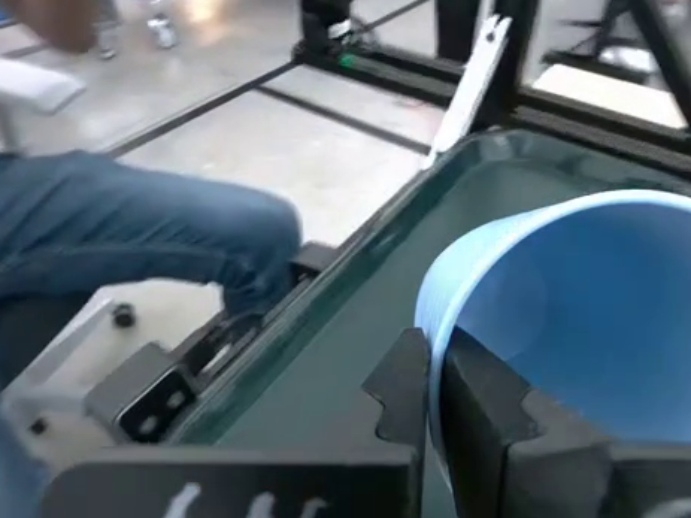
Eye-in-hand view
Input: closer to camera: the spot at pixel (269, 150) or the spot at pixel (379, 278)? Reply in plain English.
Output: It looks like the spot at pixel (379, 278) is nearer.
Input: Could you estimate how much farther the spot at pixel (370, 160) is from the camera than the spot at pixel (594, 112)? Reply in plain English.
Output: Around 147 cm deeper.
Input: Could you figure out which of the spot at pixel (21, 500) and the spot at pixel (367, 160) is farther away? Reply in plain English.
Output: The spot at pixel (367, 160), by depth.
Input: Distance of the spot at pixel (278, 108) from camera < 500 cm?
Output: yes
